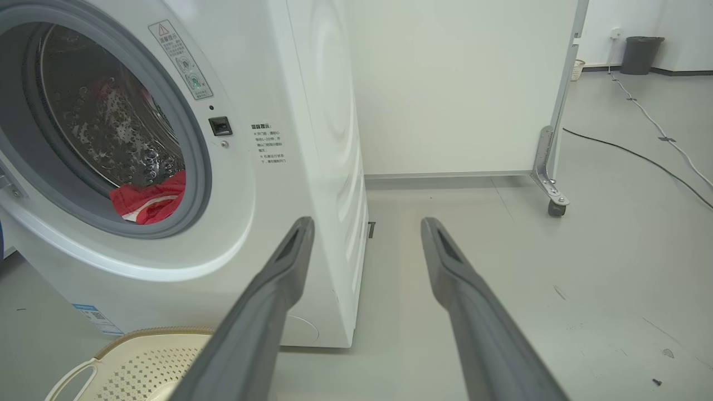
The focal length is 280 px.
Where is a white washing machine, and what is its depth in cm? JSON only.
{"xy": [157, 88], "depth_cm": 29.4}
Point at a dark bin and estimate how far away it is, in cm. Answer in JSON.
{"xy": [642, 45], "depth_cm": 186.8}
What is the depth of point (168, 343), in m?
0.493
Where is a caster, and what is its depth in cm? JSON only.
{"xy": [555, 209], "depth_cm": 82.2}
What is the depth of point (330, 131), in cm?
42.2
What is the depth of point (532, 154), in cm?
88.9
